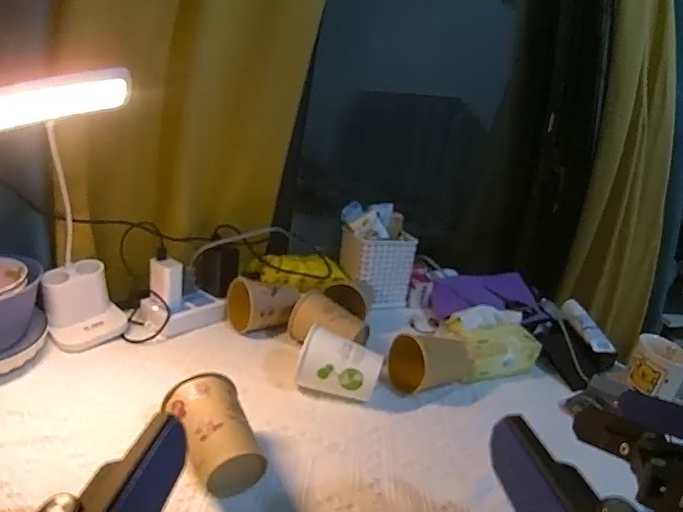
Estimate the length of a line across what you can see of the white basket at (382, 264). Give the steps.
Real span ≈ 11.2 cm
Edge pixels: (340, 264), (410, 272)
Span in pixels = √((410 - 340)² + (272 - 264)²) = 70 px
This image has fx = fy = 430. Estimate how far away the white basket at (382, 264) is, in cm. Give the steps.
Depth = focal length × real span / span in pixels = 430 × 11.2 / 70 = 68.8 cm
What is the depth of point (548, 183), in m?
1.08
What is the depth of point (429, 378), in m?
0.45
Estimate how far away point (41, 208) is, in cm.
41.8
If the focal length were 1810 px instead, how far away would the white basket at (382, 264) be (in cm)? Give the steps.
Depth = focal length × real span / span in pixels = 1810 × 11.2 / 70 = 289.6 cm
